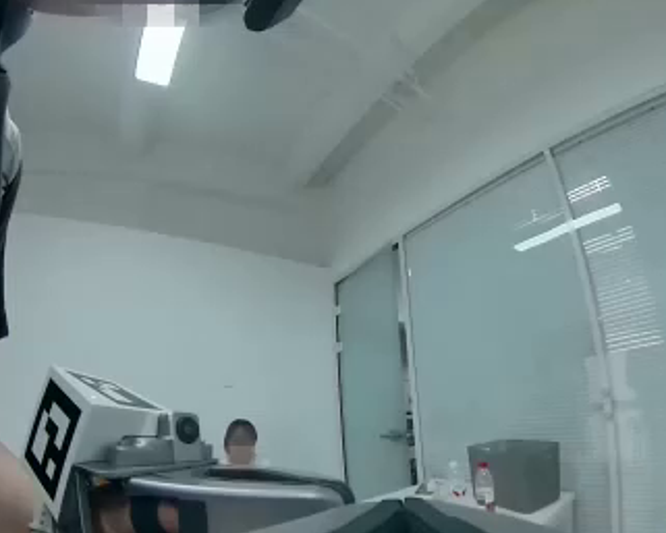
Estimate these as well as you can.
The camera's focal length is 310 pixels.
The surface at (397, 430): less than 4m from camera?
Yes.
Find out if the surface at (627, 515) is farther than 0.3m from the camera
Yes.
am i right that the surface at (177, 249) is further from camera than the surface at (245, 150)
No.
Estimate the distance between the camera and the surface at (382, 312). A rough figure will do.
Maybe 2.2m.
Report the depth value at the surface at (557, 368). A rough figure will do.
About 1.1m.
